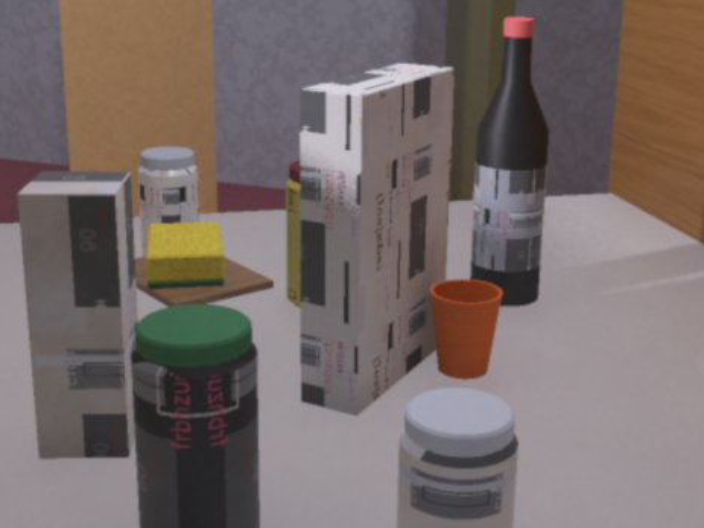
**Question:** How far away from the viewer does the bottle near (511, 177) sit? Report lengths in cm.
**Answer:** 109.5 centimetres

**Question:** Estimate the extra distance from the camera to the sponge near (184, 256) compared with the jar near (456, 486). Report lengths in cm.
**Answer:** 29.9 centimetres

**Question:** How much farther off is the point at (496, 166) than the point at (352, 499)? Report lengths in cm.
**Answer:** 33.0 centimetres

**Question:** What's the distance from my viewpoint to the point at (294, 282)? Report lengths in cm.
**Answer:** 111.9 centimetres

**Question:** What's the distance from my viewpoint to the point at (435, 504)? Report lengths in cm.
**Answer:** 65.1 centimetres

